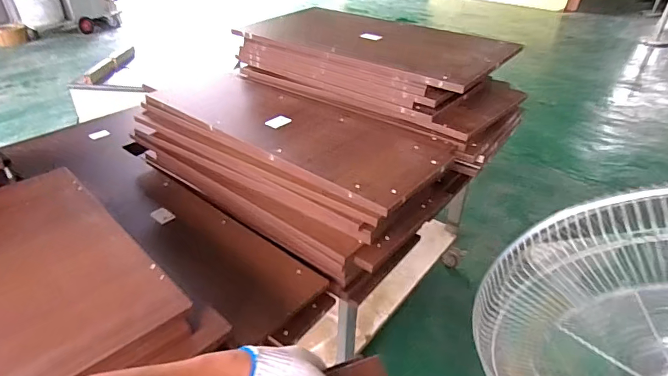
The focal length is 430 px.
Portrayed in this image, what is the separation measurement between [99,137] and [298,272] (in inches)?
39.98

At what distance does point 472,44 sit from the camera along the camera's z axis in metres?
1.295

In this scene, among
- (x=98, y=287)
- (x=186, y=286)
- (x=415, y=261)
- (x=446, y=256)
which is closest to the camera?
(x=98, y=287)

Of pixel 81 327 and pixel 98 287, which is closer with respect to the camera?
pixel 81 327

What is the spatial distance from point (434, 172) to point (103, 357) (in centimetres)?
70.3

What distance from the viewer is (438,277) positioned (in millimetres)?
2036

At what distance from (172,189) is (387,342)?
100.8 cm

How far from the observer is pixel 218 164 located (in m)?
1.083

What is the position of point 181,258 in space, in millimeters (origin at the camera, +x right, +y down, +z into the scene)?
(-379, 174, 1033)

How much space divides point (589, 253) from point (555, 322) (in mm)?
111

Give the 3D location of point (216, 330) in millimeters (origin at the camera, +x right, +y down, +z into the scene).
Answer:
(-179, 217, 634)

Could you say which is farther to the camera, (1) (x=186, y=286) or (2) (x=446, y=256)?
(2) (x=446, y=256)

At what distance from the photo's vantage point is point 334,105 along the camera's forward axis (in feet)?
4.003

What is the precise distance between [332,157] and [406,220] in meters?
0.222

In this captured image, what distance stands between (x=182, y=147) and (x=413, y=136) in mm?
610

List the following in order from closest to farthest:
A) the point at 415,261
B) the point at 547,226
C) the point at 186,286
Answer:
the point at 547,226
the point at 186,286
the point at 415,261

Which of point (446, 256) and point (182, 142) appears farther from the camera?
point (446, 256)

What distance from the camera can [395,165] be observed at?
943mm

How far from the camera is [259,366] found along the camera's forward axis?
1.427 ft

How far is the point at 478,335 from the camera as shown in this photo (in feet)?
2.069

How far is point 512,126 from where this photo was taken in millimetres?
1252

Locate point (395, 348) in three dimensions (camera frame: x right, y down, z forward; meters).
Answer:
(0.235, 0.616, 1.637)

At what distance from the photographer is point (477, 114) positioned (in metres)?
1.137
